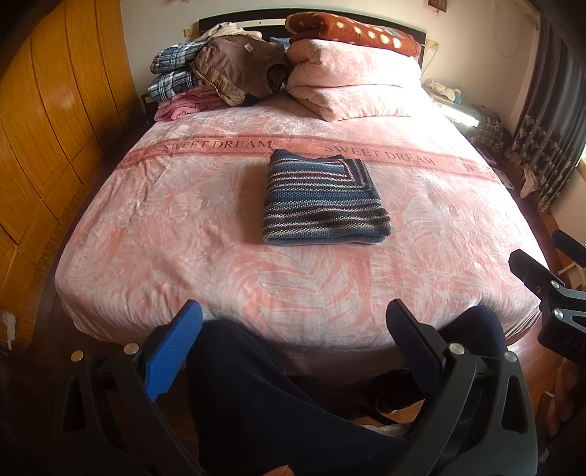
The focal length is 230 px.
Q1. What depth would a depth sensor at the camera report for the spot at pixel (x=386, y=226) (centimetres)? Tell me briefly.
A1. 42.9 cm.

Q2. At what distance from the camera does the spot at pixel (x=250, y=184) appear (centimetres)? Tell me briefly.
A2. 58.9 cm from the camera.

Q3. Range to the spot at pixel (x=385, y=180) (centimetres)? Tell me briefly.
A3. Maybe 61.1 cm.

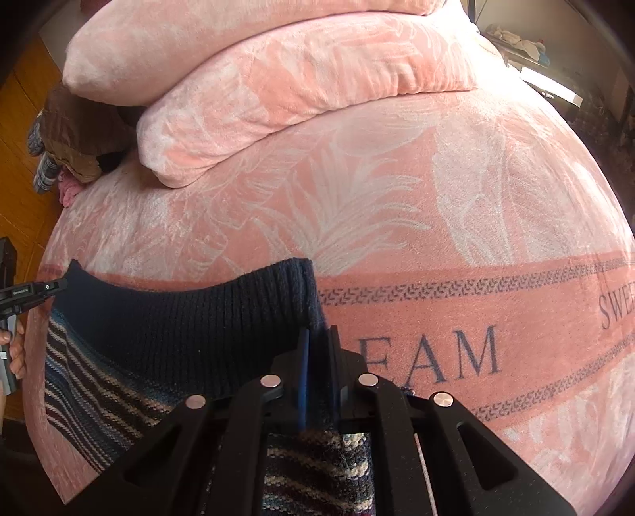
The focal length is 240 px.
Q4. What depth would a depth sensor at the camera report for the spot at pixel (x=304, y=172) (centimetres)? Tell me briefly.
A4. 27.4 cm.

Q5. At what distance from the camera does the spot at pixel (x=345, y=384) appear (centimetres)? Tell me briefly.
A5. 7.9 cm from the camera.

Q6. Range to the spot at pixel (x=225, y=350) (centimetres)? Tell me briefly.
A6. Maybe 14.5 cm.

